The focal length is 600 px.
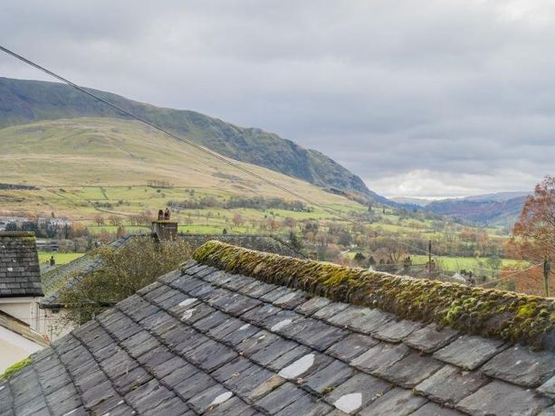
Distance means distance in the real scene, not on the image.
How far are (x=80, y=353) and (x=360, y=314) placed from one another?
3.30 meters

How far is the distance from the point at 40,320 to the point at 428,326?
3141 cm

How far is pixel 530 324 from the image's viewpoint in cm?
287

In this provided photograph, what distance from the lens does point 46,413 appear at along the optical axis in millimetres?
4708

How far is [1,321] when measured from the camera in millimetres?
17643

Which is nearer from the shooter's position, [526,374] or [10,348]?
[526,374]

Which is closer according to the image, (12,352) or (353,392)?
(353,392)

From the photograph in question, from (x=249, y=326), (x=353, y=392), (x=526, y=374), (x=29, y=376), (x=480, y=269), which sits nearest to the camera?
(x=526, y=374)

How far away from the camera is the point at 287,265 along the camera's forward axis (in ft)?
18.0

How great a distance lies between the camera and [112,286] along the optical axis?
27143 mm

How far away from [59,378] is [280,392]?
9.63 ft

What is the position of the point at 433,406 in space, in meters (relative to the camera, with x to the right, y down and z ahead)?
(0.71, 0.90, 2.69)

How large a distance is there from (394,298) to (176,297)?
3.13 meters

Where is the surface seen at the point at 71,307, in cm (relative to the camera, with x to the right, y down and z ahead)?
(-970, 473, 2865)

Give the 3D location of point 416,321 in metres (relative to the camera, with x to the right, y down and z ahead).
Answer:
(0.85, 0.69, 3.61)

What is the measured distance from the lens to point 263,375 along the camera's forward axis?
375cm

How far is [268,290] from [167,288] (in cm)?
203

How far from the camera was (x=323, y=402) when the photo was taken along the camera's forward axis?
3.13 metres

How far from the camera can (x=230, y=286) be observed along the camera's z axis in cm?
594

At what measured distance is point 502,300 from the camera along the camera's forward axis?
10.5ft

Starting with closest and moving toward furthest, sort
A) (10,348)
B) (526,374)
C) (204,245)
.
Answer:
(526,374) → (204,245) → (10,348)

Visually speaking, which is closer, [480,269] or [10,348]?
[10,348]

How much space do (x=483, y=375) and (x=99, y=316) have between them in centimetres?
550
